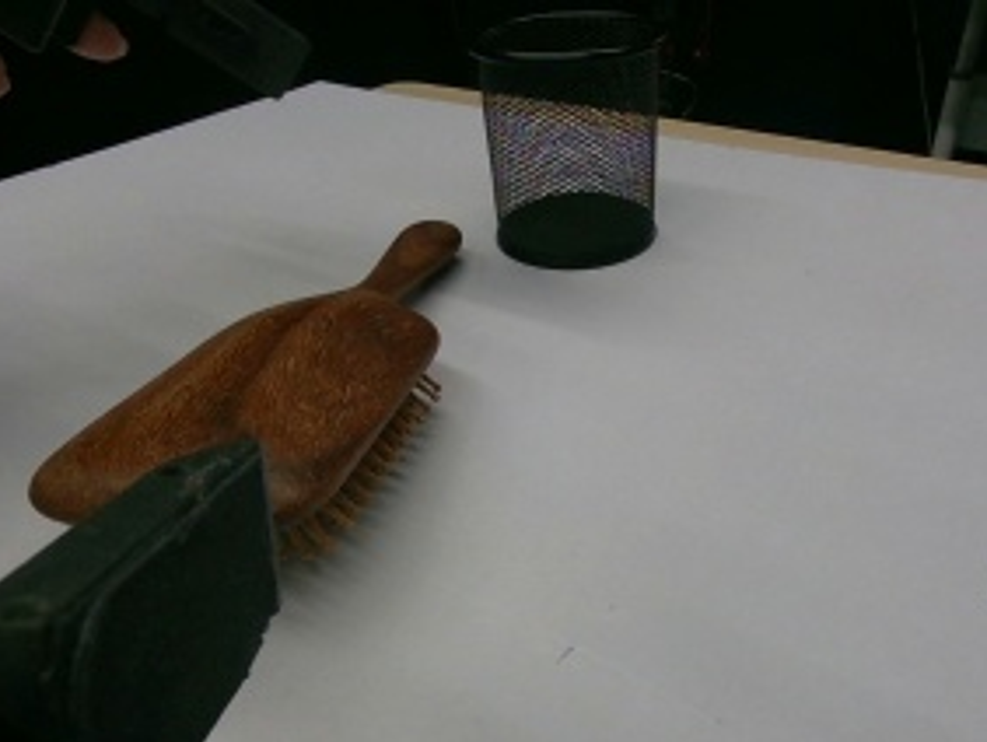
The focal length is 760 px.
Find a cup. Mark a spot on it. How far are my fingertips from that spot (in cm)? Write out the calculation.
Where the fingertips would meet: at (625, 463), depth: about 11.2 cm
Cup: at (568, 61), depth: about 30.7 cm
Forward = object depth - fingertip depth = 30.7 - 11.2 = 19.5 cm
Right of the fingertips: about -0.7 cm
Down from the fingertips: about -15.1 cm
Straight-line distance = sqrt(forward^2 + right^2 + down^2) = sqrt(19.5^2 + (-0.7)^2 + (-15.1)^2) = 24.7 cm
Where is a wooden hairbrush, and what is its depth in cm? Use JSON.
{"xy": [306, 379], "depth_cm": 21.9}
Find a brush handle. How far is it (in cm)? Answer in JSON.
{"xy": [425, 246], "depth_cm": 34.4}
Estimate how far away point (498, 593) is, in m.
0.214
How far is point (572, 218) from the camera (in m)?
0.354
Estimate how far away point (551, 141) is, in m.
0.333
